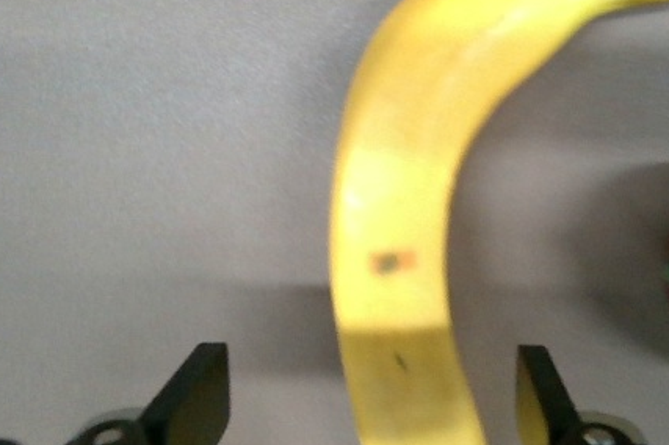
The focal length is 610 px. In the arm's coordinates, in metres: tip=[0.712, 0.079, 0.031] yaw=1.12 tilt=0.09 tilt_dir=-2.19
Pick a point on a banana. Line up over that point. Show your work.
Banana: pixel (406, 199)
Where the gripper would land: (371, 388)
Offset right in the image: about 0.011 m
Offset up in the image: about 0.052 m
Image right, in the arm's axes = (cos(yaw), sin(yaw)) = (cos(1.12), sin(1.12)) = (0.436, 0.900)
Image up, in the arm's axes = (-sin(yaw), cos(yaw)) = (-0.900, 0.436)
Move = offset right * image right + offset up * image up = 0.011 * (0.436, 0.900) + 0.052 * (-0.900, 0.436) = (-0.042, 0.033) m
Goal = tip + move = (0.712, 0.079) + (-0.042, 0.033) = (0.670, 0.112) m
Length of the move = sqrt((-0.042)^2 + 0.033^2) = 0.053 m
Lined up already (within 0.02 m)? 0.053 >= 0.02, so no
